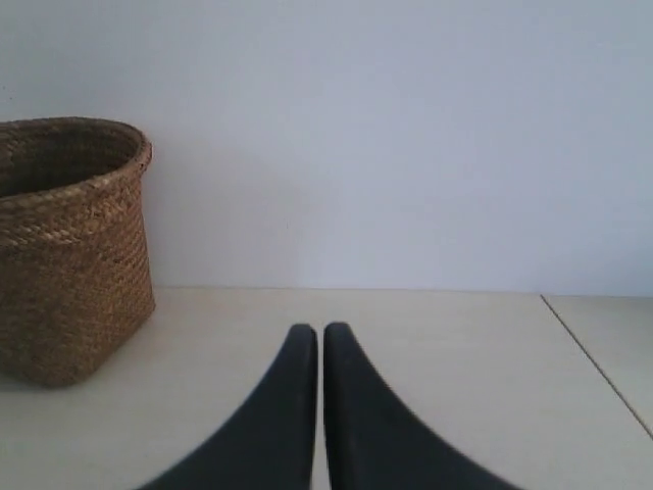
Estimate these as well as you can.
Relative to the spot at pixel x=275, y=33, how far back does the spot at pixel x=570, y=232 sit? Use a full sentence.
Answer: The spot at pixel x=570, y=232 is farther from the camera than the spot at pixel x=275, y=33 by 13.7 cm.
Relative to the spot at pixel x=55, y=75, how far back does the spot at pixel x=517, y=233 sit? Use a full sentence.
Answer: The spot at pixel x=517, y=233 is farther from the camera than the spot at pixel x=55, y=75 by 11.9 cm.
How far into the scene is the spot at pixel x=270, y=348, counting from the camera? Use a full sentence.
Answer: Seen from the camera, the spot at pixel x=270, y=348 lies at a depth of 62.8 cm.
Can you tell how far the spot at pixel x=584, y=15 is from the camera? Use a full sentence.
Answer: The distance from the camera to the spot at pixel x=584, y=15 is 58.0 cm.
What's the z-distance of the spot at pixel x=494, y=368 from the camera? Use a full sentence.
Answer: The distance from the camera to the spot at pixel x=494, y=368 is 61.1 cm.
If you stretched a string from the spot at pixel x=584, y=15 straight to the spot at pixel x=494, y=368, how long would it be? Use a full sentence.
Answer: Taking depth into account, the spot at pixel x=584, y=15 and the spot at pixel x=494, y=368 are 42.3 cm apart.
